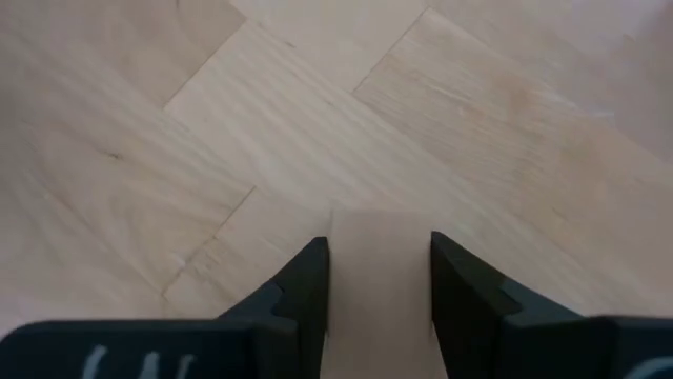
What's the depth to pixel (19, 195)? 3.9 inches.
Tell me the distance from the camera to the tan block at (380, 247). 3.8 inches.
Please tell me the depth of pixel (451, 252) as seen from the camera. 3.4 inches.
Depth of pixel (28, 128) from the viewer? 4.0 inches.
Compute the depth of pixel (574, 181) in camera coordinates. 3.9 inches.
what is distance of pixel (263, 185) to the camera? 3.9 inches.
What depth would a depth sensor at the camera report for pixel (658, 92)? 4.0 inches.
